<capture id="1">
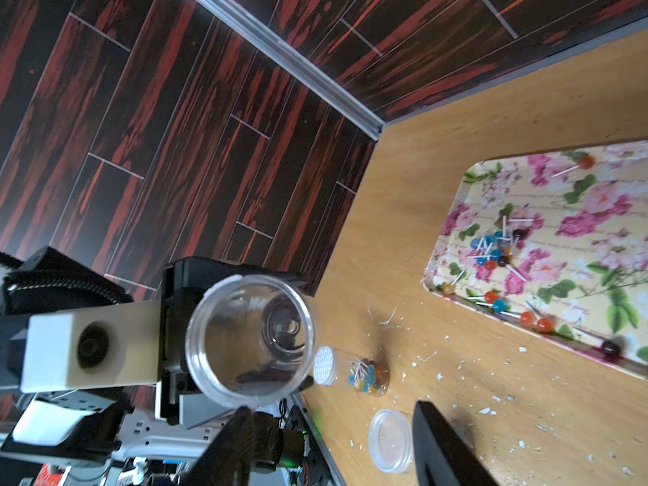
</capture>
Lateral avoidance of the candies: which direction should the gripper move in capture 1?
left
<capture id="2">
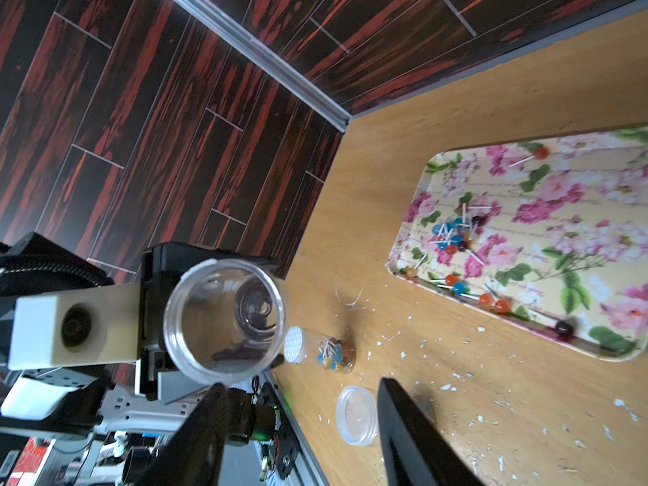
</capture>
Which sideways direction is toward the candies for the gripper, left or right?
right
